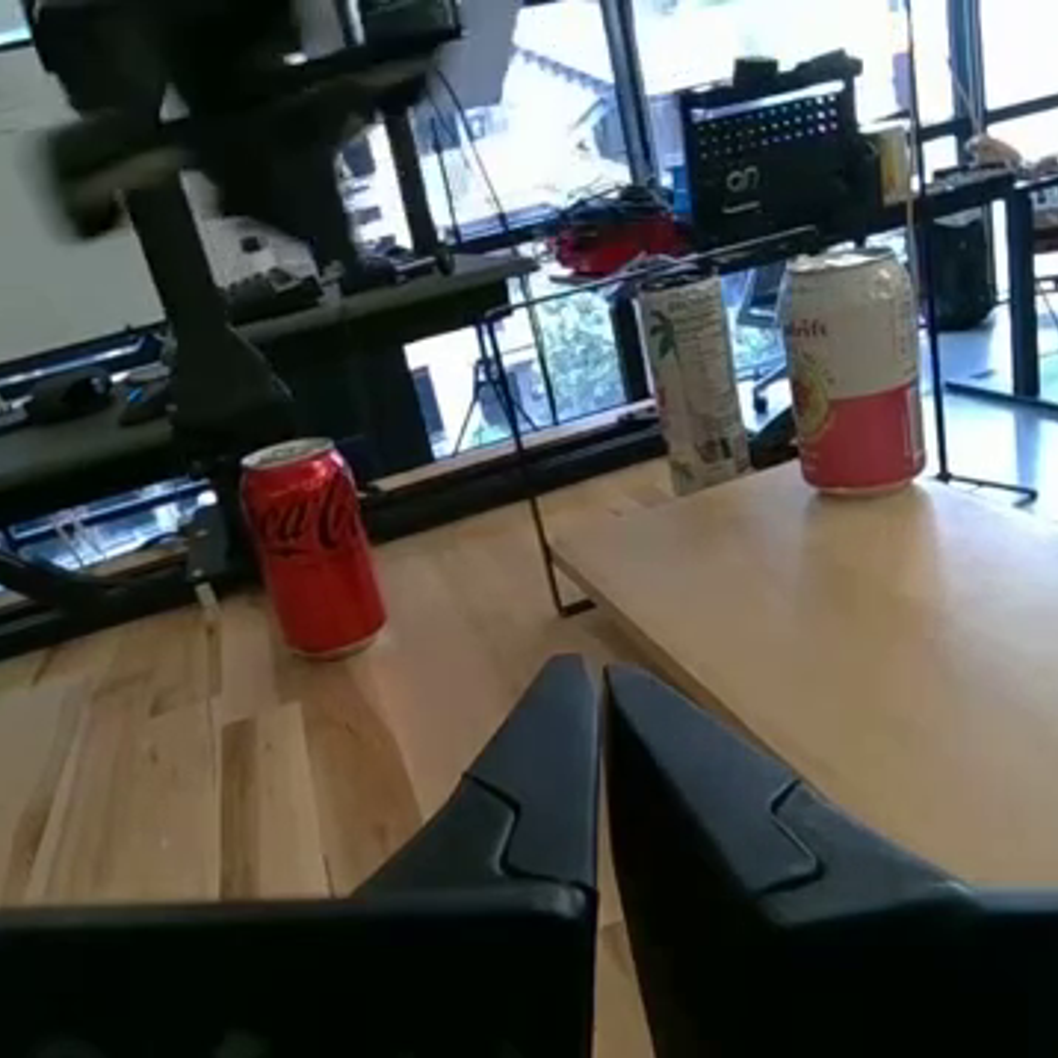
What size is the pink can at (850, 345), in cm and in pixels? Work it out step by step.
True size ≈ 12.2 cm
Edge pixels: (844, 252), (860, 491)
Size in the image = √((860 − 844)² + (491 − 252)²) = 240 px
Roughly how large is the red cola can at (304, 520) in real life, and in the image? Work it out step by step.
True size ≈ 12.7 cm
Edge pixels: (286, 445), (339, 655)
Size in the image = √((339 − 286)² + (655 − 445)²) = 217 px
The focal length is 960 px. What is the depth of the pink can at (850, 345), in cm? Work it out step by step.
Depth = focal length × true size ÷ size in the image = 960 × 12.2 ÷ 240 = 48.8 cm
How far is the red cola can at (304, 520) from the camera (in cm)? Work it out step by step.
Depth = focal length × true size ÷ size in the image = 960 × 12.7 ÷ 217 = 56.2 cm
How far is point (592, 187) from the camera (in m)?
3.357
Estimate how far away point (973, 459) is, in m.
2.918
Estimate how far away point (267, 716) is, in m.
0.529
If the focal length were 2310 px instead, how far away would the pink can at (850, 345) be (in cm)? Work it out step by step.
Depth = focal length × true size ÷ size in the image = 2310 × 12.2 ÷ 240 = 117.4 cm
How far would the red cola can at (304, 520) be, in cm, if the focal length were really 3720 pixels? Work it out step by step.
Depth = focal length × true size ÷ size in the image = 3720 × 12.7 ÷ 217 = 217.7 cm
